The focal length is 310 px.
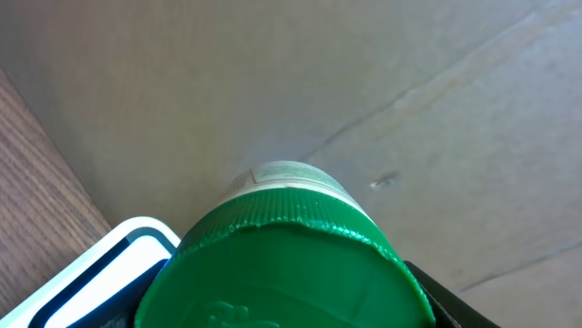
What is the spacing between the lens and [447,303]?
0.217ft

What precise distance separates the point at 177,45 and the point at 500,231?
0.879ft

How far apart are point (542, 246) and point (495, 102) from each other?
0.099 m

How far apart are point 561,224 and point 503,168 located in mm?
50

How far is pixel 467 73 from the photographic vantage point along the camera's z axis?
0.623 feet

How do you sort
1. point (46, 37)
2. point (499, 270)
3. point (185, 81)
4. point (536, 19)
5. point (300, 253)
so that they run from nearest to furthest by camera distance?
point (300, 253)
point (536, 19)
point (499, 270)
point (185, 81)
point (46, 37)

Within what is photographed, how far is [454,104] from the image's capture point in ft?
0.640

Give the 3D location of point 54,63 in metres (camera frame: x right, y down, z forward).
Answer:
(-0.215, -0.091, 0.275)

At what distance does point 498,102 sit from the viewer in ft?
0.619

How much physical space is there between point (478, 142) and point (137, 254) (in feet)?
0.733

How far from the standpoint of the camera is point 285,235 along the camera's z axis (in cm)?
6.3

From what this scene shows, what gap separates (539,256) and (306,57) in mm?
203

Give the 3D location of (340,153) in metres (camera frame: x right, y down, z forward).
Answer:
(0.035, -0.008, 0.219)

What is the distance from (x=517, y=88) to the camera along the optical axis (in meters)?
0.185

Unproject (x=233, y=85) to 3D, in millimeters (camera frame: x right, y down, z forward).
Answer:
(-44, -59, 232)

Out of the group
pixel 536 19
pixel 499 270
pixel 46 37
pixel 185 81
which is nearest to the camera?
pixel 536 19

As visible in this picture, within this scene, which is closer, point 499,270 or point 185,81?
point 499,270

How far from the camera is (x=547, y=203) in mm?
192

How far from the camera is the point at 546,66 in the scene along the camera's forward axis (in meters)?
0.179

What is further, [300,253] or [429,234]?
[429,234]

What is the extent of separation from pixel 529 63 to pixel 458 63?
0.038 metres

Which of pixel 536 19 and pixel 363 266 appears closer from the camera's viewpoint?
pixel 363 266

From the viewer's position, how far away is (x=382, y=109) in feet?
0.678
